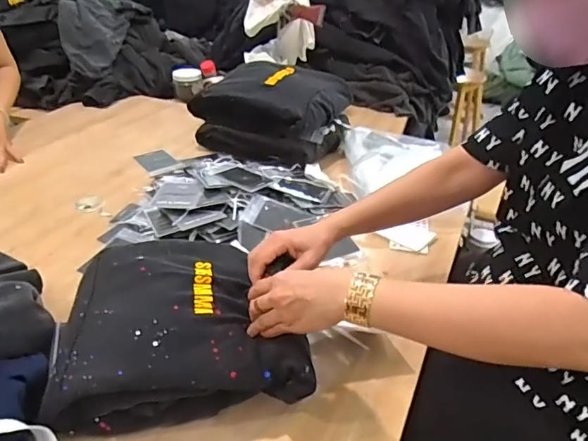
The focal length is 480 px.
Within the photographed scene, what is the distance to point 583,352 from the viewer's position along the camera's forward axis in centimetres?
38.4

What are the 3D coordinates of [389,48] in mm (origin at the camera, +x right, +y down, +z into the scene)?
(314, -571, 1607)

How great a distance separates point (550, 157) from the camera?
62.3 centimetres

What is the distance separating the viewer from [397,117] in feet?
5.04

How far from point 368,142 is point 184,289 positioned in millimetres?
654

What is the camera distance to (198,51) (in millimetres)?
1849

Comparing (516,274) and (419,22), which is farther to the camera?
(419,22)

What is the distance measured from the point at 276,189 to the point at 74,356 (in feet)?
1.67

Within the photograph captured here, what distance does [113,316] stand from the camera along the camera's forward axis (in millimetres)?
548

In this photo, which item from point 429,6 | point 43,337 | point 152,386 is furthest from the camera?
point 429,6

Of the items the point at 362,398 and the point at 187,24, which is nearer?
the point at 362,398

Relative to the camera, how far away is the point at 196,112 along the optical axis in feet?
3.70

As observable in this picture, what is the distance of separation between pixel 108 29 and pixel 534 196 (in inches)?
56.50

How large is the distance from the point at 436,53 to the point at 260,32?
0.58 metres

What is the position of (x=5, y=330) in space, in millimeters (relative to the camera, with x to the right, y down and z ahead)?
(-325, 123, 515)

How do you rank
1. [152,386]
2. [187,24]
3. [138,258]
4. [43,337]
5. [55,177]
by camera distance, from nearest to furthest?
[152,386] → [43,337] → [138,258] → [55,177] → [187,24]

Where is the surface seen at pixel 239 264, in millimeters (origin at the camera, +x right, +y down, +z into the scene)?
(-75, 60, 649)

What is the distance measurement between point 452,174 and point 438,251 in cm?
18.4

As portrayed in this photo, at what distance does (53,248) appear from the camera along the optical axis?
2.680 ft

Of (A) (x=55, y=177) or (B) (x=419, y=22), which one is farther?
(B) (x=419, y=22)

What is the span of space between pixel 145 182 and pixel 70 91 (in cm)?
66.1

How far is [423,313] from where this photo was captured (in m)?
0.44

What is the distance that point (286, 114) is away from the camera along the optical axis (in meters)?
1.04
